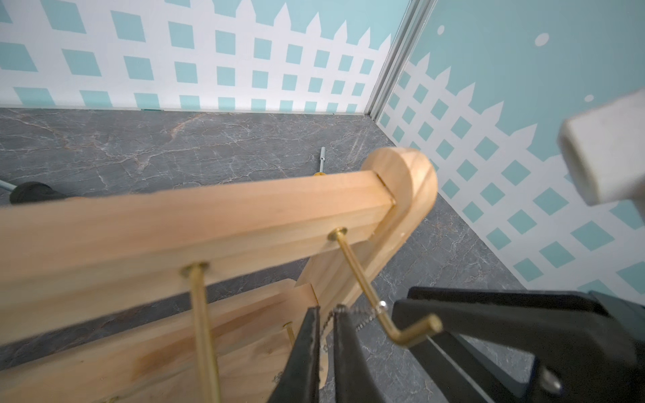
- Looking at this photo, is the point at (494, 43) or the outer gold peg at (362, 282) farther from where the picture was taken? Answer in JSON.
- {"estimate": "point at (494, 43)"}
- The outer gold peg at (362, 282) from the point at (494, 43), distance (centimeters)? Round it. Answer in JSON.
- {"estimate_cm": 49}
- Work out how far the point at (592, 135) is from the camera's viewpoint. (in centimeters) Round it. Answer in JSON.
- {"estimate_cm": 8}
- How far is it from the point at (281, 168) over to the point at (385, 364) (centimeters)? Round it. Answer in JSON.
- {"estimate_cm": 26}
